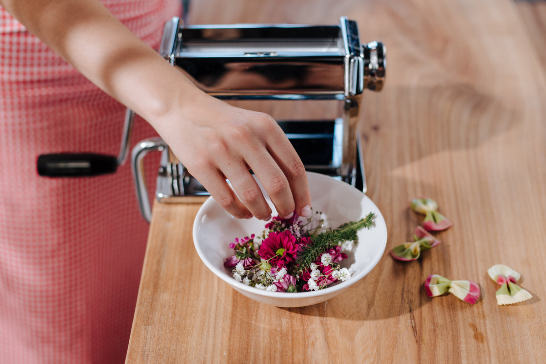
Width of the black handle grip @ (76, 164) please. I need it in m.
Roughly 0.023 meters.
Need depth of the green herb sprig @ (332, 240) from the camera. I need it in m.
Roughly 0.548 meters.
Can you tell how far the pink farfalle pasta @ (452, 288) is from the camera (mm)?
Roughly 560 millimeters.
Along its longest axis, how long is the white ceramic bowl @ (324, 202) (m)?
Roughly 0.167 meters.
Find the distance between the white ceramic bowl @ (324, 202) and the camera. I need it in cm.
Roughly 59.9 centimeters.
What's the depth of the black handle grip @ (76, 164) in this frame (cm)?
Roughly 62.7 centimeters.
